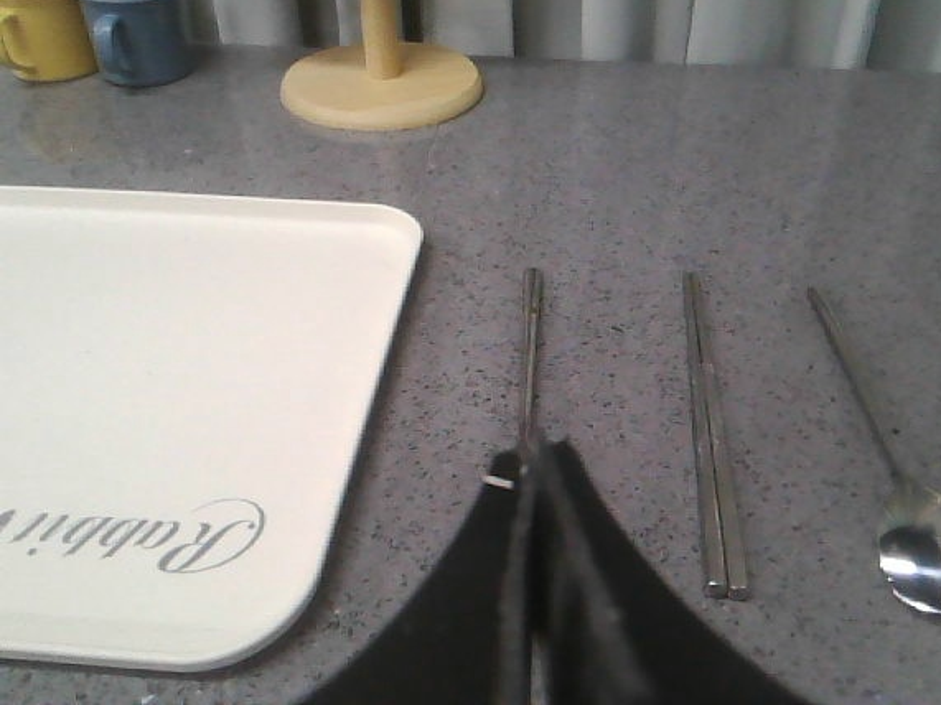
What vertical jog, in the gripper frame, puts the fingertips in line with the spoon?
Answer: 118mm down.
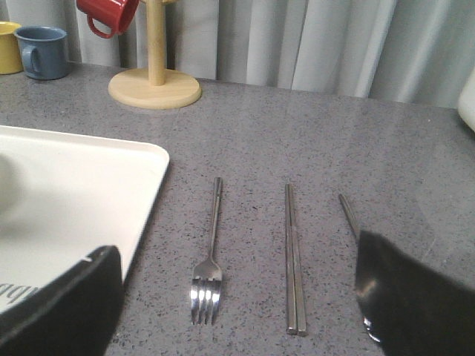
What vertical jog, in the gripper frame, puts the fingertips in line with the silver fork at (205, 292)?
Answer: 127mm down.
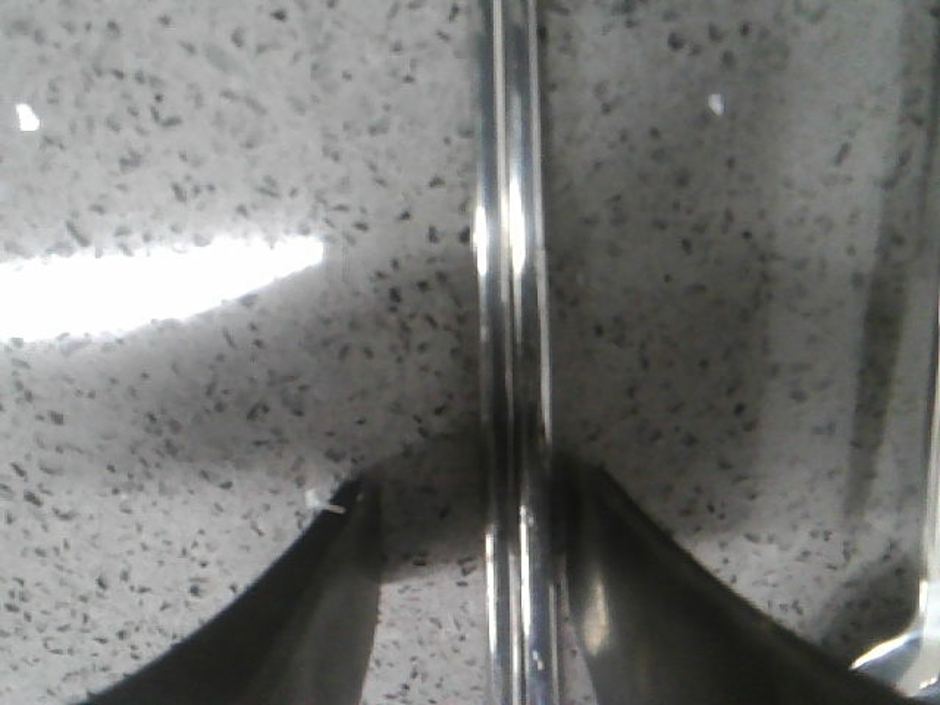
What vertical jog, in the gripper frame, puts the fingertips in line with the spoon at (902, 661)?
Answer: 38mm down.
